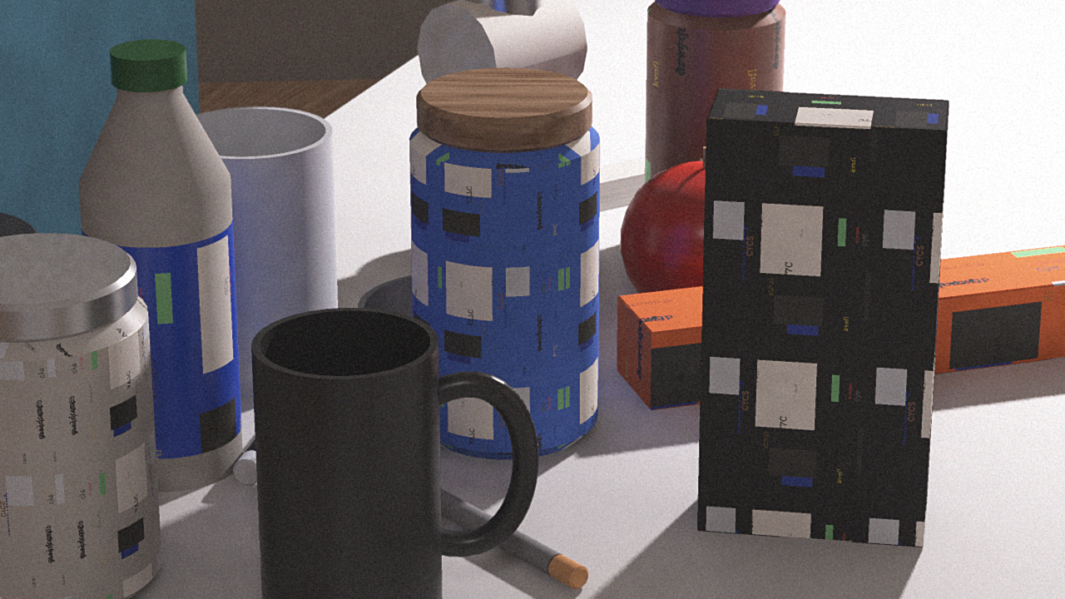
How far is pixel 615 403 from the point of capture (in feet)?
4.00

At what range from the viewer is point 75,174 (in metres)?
2.05

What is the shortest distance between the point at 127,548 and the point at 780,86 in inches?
18.34

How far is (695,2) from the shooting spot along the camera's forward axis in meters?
1.32

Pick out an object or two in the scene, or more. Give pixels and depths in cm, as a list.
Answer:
- mug [366,457]: 98.3 cm
- jar [509,248]: 112.5 cm

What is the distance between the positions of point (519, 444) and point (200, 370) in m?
0.17

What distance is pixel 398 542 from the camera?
1.00 m

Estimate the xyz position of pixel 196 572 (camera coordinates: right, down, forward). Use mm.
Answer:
(-130, 106, 1071)

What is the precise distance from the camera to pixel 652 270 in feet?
4.20

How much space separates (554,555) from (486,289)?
12.6 centimetres

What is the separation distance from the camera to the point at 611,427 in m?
1.20

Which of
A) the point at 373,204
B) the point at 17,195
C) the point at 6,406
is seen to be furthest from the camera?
the point at 17,195

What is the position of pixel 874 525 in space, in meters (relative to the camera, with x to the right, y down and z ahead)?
(0.134, 0.089, 1.089)

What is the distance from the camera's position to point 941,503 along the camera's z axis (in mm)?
1127

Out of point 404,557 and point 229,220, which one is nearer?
point 404,557

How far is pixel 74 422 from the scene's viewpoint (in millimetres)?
1002

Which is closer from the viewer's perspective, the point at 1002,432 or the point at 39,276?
the point at 39,276

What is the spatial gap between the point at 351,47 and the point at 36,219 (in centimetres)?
236.2
